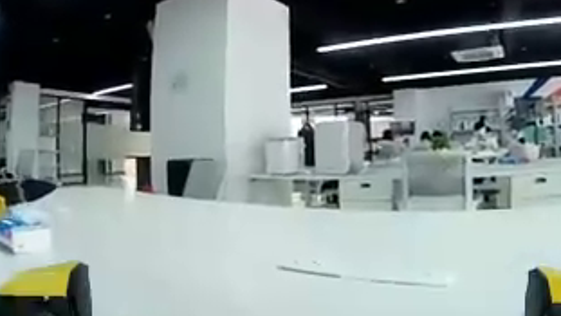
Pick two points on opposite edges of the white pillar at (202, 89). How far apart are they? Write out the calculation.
Real span ≈ 147.5 cm
Edges: (152, 89), (289, 89)
Span in the image = 289 - 152 = 137 px
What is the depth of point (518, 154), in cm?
295.8
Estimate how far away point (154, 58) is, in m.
3.893
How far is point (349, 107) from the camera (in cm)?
569.9
